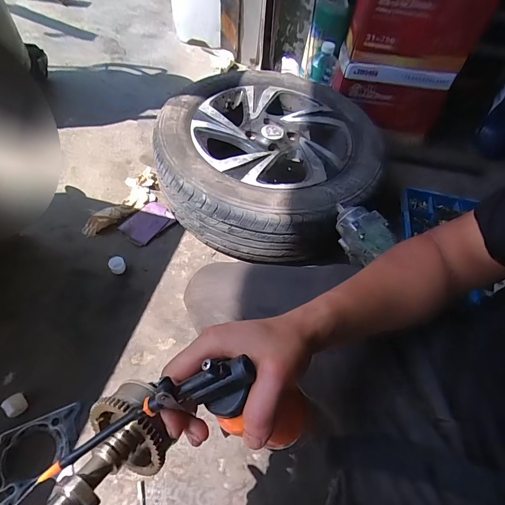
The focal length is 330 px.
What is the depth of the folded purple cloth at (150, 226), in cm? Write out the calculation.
Endpoints: (129, 238), (168, 208)
Real span ≈ 13.8 cm
Span in pixels = √((168 - 129)² + (238 - 208)²) = 49 px
Distance = focal length · real span / span in pixels = 330 · 13.8 / 49 = 92.9 cm
